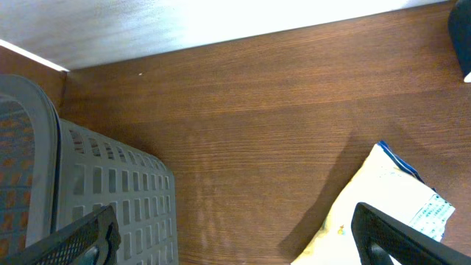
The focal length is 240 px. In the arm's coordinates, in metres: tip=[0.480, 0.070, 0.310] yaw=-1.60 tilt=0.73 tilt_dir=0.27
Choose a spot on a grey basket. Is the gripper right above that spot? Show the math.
Grey basket: at (112, 175)
Spot straight below the gripper: (284, 196)
Offset right in the picture: about -0.188 m
Offset up in the picture: about 0.026 m
Picture right, in the arm's axes = (cos(yaw), sin(yaw)) = (cos(-1.60), sin(-1.60)) = (-0.029, -1.000)
Picture up, in the arm's axes = (-sin(yaw), cos(yaw)) = (1.000, -0.029)
Move = offset right * picture right + offset up * picture up = -0.188 * (-0.029, -1.000) + 0.026 * (1.000, -0.029) = (0.031, 0.187) m
Goal = tip + move = (0.480, 0.070) + (0.031, 0.187) = (0.511, 0.257) m
Length of the move = sqrt(0.031^2 + 0.187^2) = 0.190 m
Lined up (within 0.02 m)? 0.190 >= 0.02, so no
